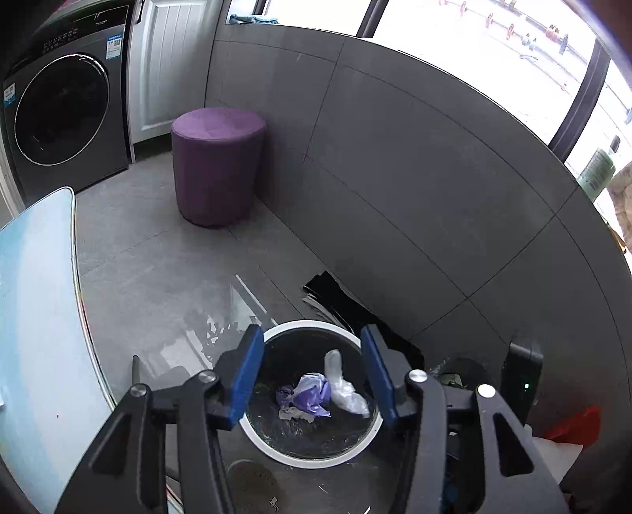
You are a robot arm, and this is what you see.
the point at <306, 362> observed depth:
19.2 inches
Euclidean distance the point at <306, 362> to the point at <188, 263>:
18.8 inches
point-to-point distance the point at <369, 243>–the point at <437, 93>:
17.1 inches
